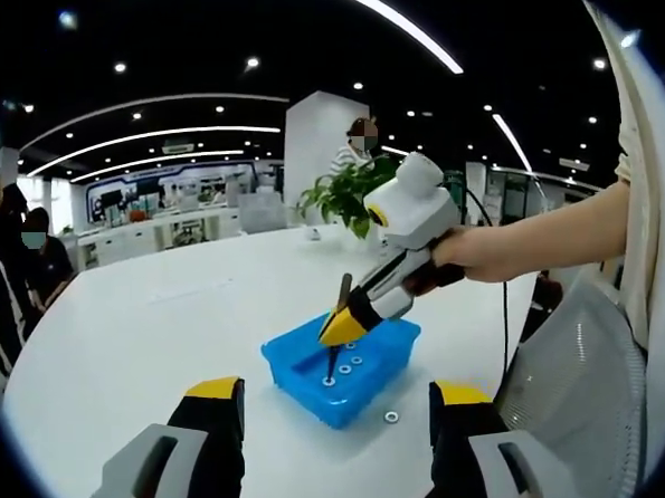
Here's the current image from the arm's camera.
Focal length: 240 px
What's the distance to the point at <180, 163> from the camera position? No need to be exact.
Approx. 441 centimeters.

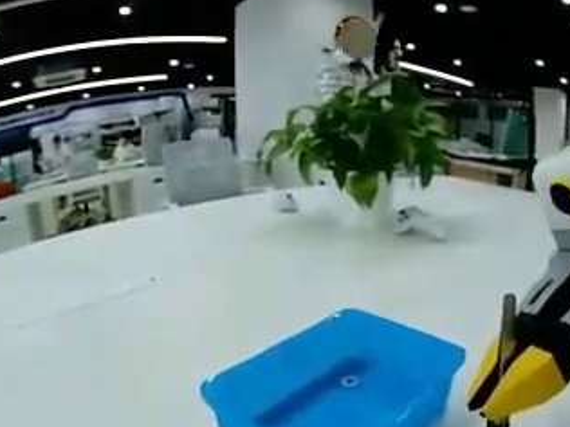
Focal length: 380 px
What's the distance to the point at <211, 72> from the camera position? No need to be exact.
Approx. 524 centimeters.

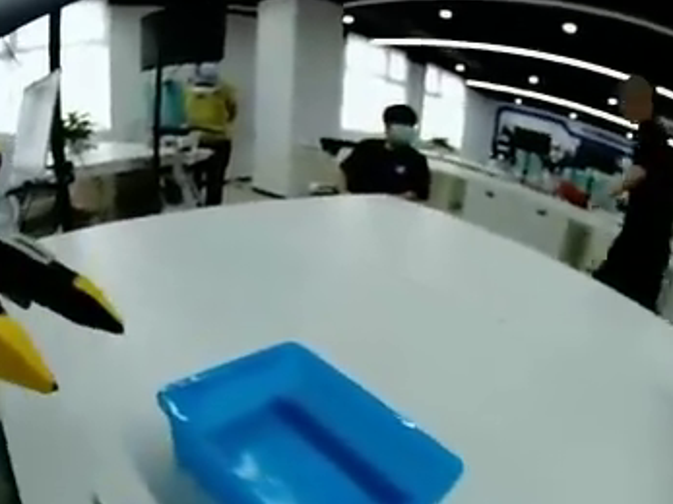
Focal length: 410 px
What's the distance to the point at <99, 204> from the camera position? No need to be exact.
Approx. 267 centimeters.

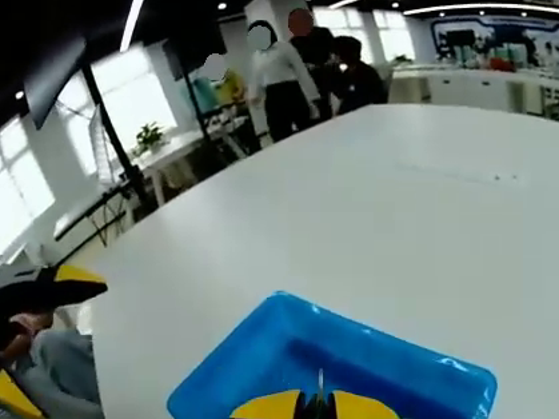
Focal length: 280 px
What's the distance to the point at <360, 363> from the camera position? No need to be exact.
Approx. 16 centimeters.

